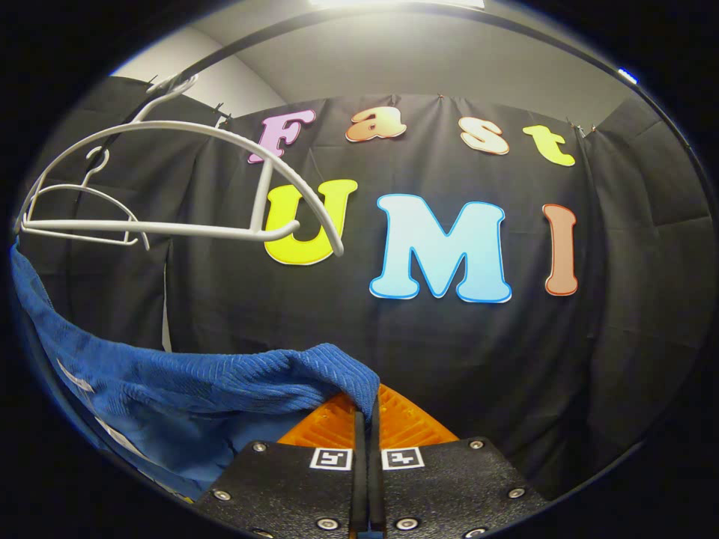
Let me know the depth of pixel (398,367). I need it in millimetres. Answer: About 542 mm
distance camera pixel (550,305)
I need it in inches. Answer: About 19.3 in
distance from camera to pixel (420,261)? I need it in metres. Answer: About 0.572 m
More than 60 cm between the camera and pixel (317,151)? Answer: Yep
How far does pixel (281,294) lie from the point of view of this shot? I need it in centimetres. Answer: About 64.0 cm
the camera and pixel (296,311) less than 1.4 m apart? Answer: Yep
